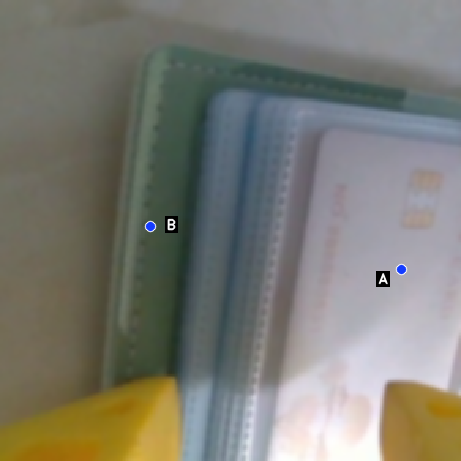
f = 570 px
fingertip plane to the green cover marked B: 1.0 centimeters
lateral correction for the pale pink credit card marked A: right: 2.4 centimeters
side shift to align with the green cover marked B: left: 2.1 centimeters
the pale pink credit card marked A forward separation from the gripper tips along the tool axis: 2.6 centimeters
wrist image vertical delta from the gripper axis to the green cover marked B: up: 2.9 centimeters
